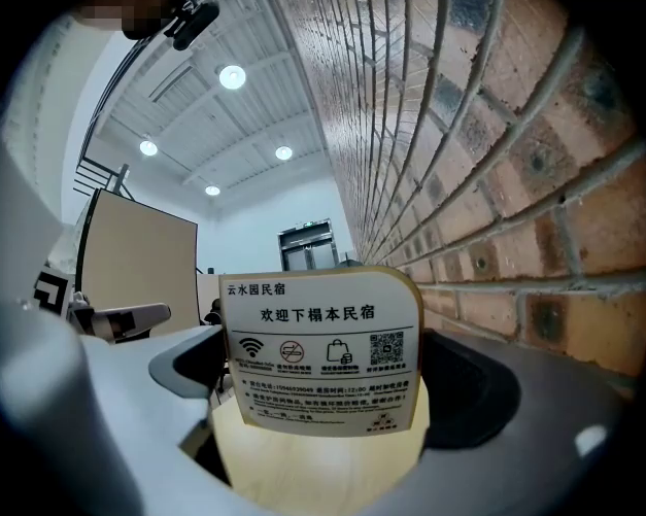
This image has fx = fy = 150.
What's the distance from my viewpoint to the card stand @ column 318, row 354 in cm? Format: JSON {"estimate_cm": 8}
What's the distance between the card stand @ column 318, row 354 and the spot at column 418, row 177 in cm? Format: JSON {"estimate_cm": 30}
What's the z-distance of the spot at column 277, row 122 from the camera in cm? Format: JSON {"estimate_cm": 359}
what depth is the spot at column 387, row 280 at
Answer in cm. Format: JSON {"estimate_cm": 8}
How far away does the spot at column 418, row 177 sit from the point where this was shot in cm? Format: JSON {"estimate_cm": 23}
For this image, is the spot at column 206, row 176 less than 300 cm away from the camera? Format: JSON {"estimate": false}
